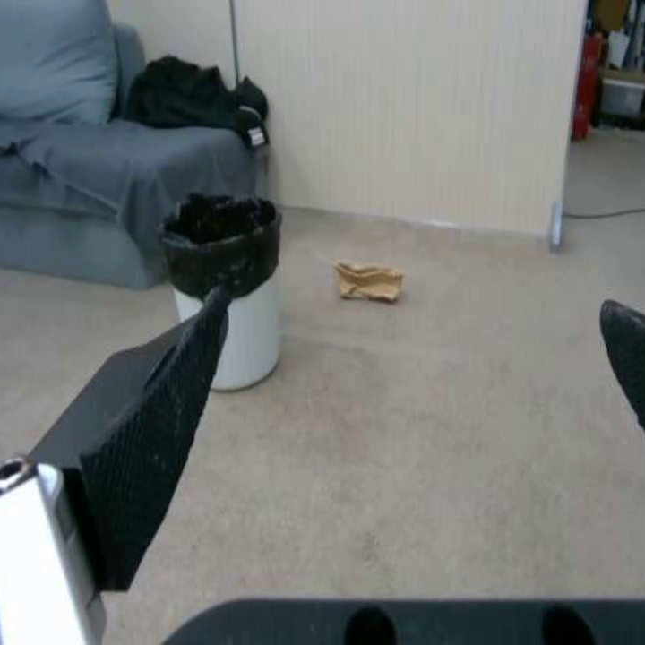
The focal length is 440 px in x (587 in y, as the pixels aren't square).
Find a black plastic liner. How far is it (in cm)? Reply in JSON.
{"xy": [209, 258], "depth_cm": 79.9}
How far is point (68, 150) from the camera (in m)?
1.219
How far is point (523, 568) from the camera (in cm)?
61.3
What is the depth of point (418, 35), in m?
1.606
